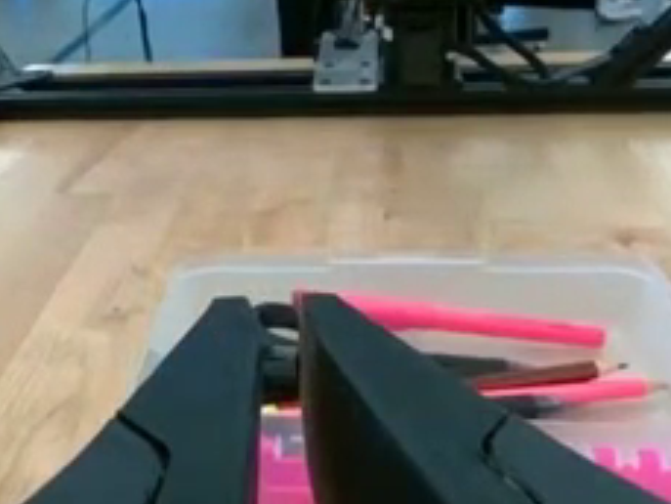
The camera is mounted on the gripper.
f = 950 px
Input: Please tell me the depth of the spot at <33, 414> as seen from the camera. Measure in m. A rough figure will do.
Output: ~0.40 m.
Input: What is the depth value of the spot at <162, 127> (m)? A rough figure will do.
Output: ~0.74 m.
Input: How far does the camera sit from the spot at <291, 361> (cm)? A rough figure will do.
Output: ~40 cm.
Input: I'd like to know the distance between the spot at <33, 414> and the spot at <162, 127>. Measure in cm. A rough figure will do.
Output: ~37 cm.
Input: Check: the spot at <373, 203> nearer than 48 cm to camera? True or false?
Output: False.
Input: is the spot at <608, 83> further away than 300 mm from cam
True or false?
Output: True.
